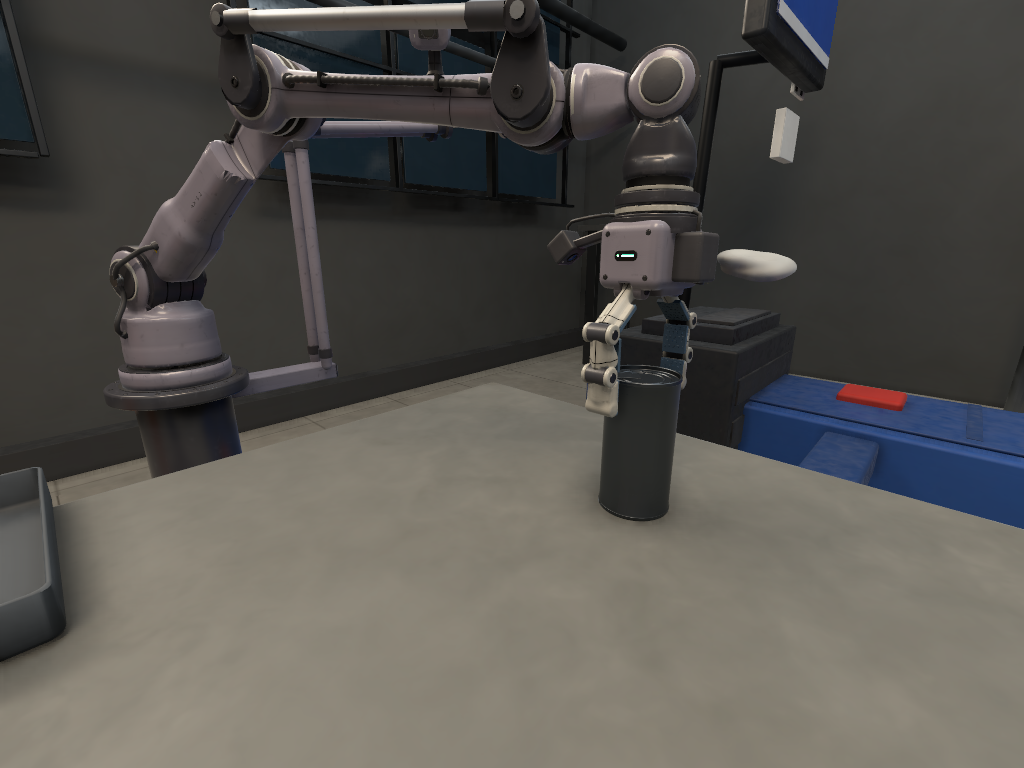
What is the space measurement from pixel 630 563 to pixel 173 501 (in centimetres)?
40.1

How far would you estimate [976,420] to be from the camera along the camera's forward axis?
2.040m

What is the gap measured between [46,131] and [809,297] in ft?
16.262

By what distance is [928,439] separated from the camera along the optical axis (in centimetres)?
190.4

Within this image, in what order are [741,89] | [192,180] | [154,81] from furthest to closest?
[741,89], [154,81], [192,180]

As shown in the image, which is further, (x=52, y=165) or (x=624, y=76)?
(x=52, y=165)

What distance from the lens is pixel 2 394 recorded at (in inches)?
87.88

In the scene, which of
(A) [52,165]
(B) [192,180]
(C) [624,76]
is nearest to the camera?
(C) [624,76]

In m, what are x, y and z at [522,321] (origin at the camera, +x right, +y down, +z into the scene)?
(0.108, -0.644, 4.806)

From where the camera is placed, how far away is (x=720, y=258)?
2.579 m

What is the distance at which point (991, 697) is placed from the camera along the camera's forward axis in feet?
0.782

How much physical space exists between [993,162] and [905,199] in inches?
17.82

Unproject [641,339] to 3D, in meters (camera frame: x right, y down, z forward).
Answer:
(0.672, -0.231, 2.419)

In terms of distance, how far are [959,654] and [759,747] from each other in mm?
148

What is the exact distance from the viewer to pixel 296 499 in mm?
425

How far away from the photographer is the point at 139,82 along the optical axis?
2.365m

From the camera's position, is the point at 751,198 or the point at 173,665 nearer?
the point at 173,665

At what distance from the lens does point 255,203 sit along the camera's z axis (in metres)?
2.845

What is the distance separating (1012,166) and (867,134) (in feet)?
2.808

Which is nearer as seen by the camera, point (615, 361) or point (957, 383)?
point (615, 361)

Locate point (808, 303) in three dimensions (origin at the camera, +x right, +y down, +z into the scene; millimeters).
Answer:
(2469, -670, 3884)

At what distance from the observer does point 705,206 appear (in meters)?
4.287

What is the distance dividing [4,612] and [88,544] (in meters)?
0.119
